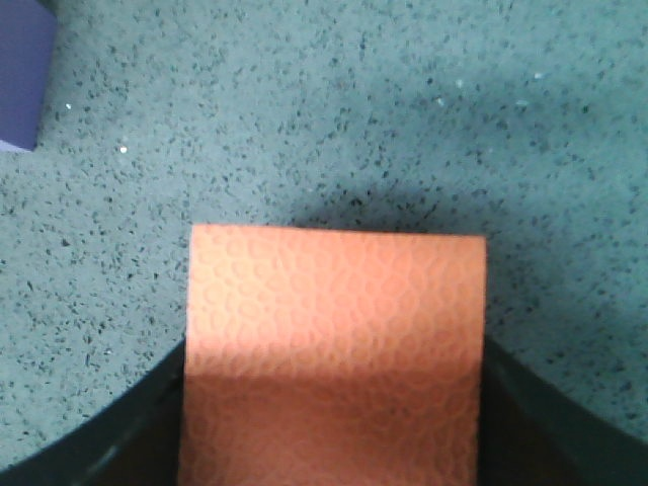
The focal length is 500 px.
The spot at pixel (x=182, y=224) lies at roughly 7.6 in from the camera.
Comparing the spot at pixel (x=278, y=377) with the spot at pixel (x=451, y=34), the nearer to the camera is the spot at pixel (x=278, y=377).
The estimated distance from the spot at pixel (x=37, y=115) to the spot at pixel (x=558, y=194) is 8.0 in.
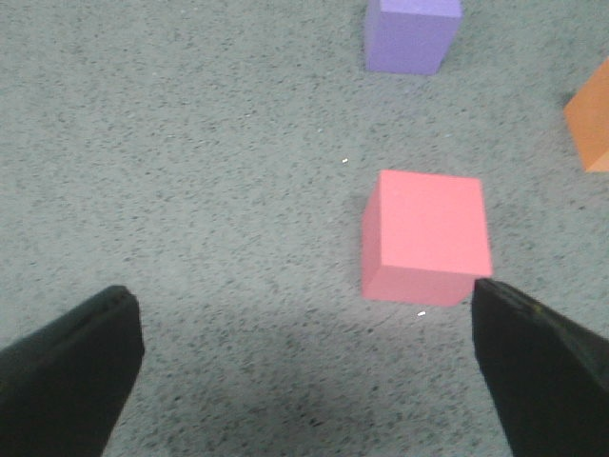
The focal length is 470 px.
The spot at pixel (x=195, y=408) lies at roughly 10.3 in from the camera.
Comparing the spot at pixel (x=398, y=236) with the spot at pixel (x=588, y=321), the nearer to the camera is the spot at pixel (x=398, y=236).
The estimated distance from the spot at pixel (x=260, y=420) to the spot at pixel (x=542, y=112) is 12.7 in.
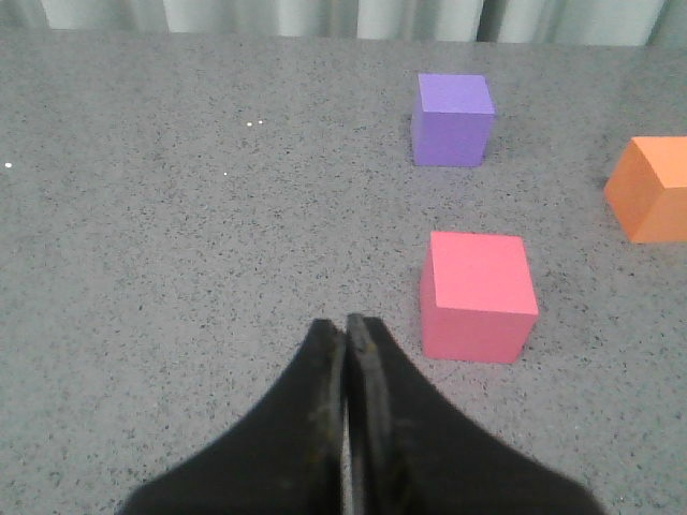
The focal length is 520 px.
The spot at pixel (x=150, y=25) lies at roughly 26.4 in from the camera.
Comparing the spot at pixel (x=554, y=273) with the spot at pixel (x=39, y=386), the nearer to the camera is the spot at pixel (x=39, y=386).
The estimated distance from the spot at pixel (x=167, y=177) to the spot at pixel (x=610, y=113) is 17.6 in.
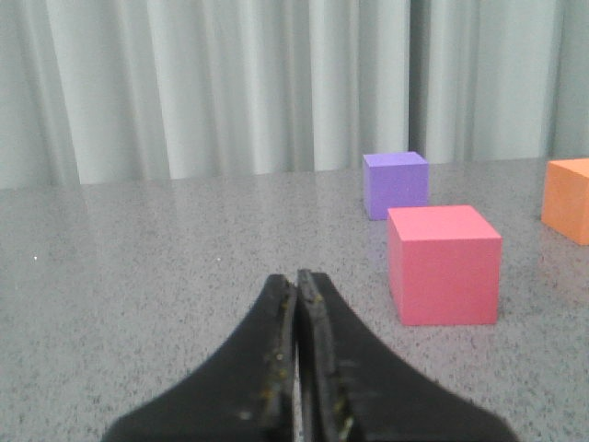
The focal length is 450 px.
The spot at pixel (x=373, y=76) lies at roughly 27.3 in from the camera.
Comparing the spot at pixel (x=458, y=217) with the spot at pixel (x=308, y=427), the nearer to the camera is the spot at pixel (x=308, y=427).
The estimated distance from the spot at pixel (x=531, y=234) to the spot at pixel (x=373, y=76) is 14.2 in.
